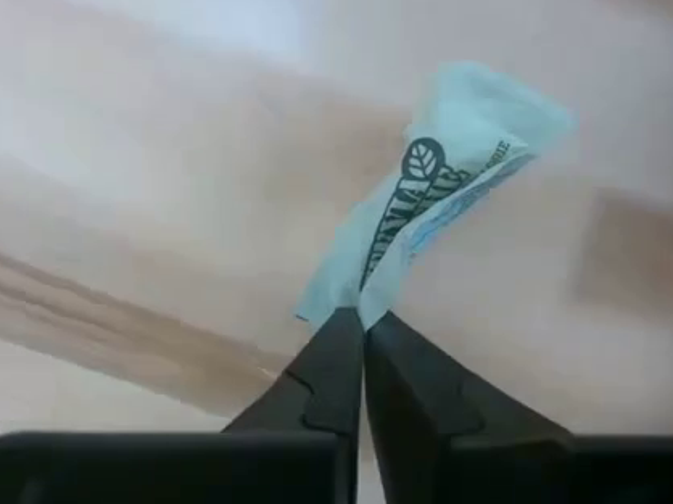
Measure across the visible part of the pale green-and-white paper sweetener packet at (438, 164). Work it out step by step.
Actual size ~ 7.8 cm
Endpoints: (298, 304), (521, 83)
Apparent size = sqrt((521 - 298)**2 + (304 - 83)**2) = 314 px
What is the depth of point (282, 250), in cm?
13.4
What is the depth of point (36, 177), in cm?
13.4
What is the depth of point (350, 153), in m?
0.133
